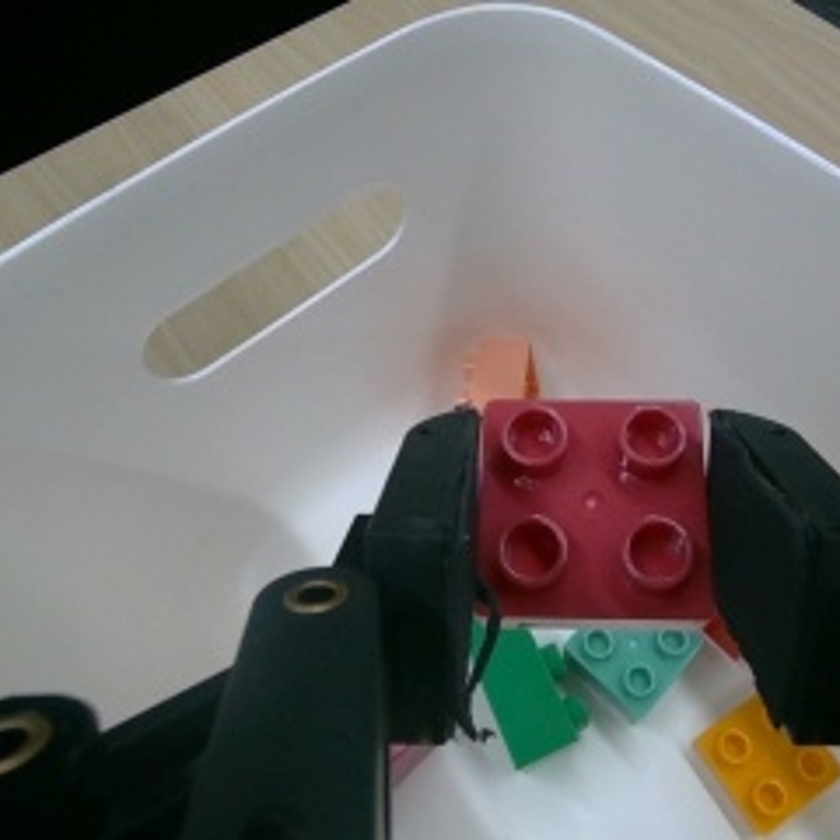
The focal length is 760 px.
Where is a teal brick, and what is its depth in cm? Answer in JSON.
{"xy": [635, 663], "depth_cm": 23.0}
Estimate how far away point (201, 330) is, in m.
0.33
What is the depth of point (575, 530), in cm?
10.0
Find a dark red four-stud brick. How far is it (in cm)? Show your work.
Pixel: (593, 512)
Edges: (598, 400), (598, 621)
Apparent span = 621 - 400 = 221 px
Real span: about 3.0 cm
Depth = focal length * real span / apparent span = 760 * 3.0 / 221 = 10.3 cm
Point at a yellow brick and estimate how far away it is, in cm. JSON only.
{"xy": [764, 764], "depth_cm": 22.4}
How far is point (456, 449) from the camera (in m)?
0.09
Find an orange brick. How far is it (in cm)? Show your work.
Pixel: (498, 372)
Edges: (463, 372), (537, 372)
Apparent span = 537 - 463 = 74 px
Real span: about 2.6 cm
Depth = focal length * real span / apparent span = 760 * 2.6 / 74 = 26.7 cm
